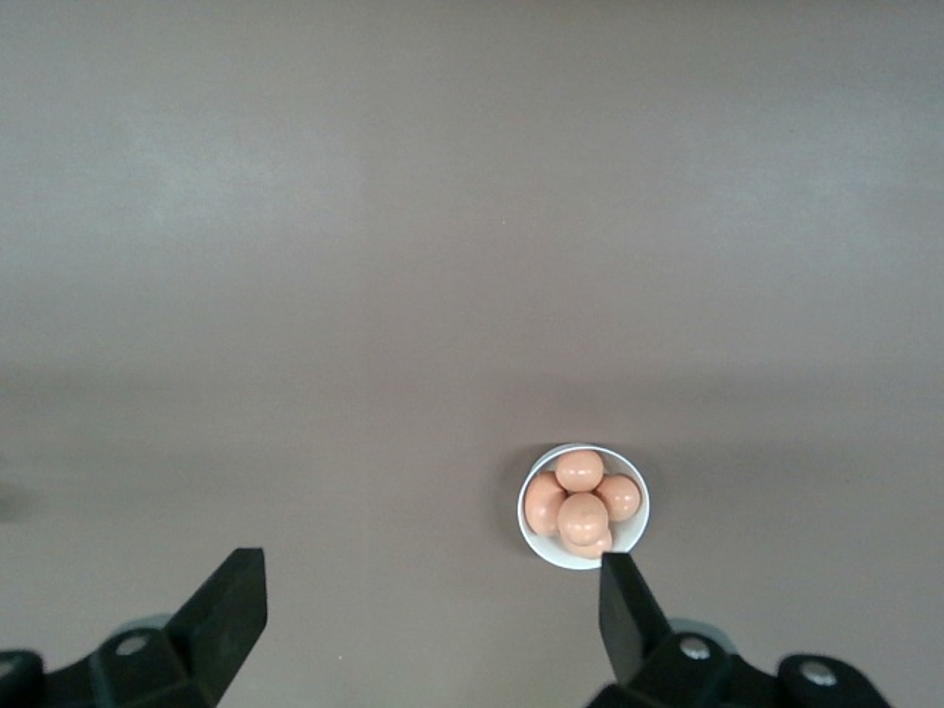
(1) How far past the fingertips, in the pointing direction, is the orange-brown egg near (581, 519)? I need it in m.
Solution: 0.308
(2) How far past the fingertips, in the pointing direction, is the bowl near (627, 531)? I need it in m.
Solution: 0.337
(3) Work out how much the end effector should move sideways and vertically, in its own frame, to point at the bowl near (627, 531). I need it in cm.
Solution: 15.2 to the right, 13.9 down
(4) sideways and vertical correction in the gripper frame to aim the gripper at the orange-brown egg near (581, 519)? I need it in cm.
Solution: 10.4 to the right, 11.6 down
